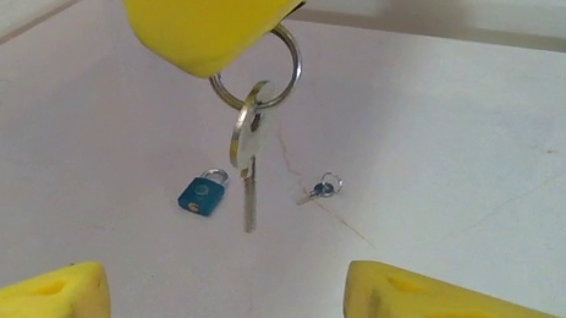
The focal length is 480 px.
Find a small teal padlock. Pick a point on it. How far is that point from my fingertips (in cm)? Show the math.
Where the fingertips would meet: pixel (226, 287), depth ≈ 9.4 cm
Small teal padlock: pixel (204, 195), depth ≈ 33.5 cm
Forward = object depth - fingertip depth = 33.5 - 9.4 = 24.1 cm
Right of the fingertips ≈ -1.1 cm
Down from the fingertips ≈ 2.6 cm
Straight-line distance = sqrt(forward^2 + right^2 + down^2) = sqrt(24.1^2 + (-1.1)^2 + 2.6^2) = 24.3 cm
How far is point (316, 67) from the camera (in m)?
0.493
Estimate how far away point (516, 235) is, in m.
0.297
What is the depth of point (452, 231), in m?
0.302
